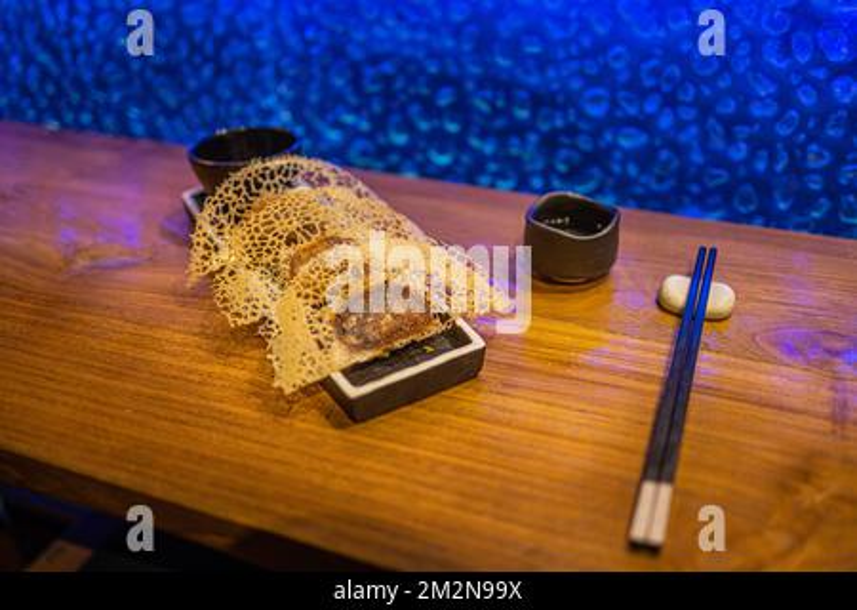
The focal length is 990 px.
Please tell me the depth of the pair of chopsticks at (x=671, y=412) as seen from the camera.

Approx. 57.2 centimetres.

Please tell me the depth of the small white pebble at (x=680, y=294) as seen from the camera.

Approx. 66.0 centimetres.

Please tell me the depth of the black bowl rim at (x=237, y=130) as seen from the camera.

Approx. 77.5 centimetres.

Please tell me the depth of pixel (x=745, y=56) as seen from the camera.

Approx. 72.5 centimetres.

